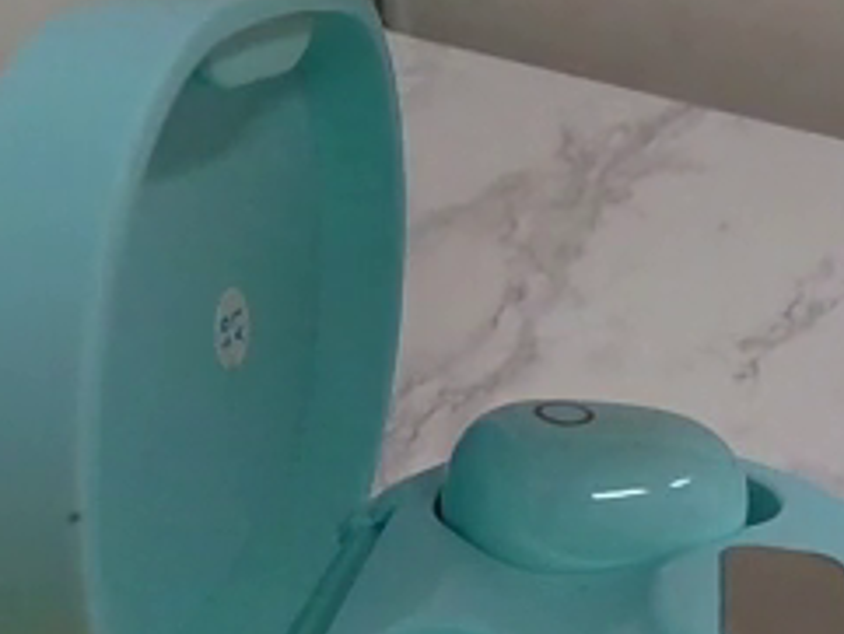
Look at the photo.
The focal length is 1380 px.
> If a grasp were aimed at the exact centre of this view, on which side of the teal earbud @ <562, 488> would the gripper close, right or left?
left
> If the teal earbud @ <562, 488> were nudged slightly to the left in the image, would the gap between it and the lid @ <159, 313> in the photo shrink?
yes
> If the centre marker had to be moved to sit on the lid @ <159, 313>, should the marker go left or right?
left
